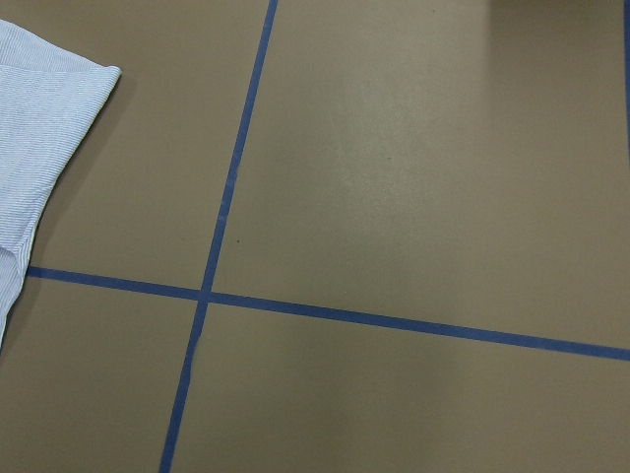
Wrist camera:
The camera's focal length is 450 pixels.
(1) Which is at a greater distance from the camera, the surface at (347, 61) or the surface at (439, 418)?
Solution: The surface at (347, 61) is further.
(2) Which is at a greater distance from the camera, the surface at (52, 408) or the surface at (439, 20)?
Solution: The surface at (439, 20) is further.
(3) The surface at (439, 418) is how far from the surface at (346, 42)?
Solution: About 39.7 centimeters, straight-line.
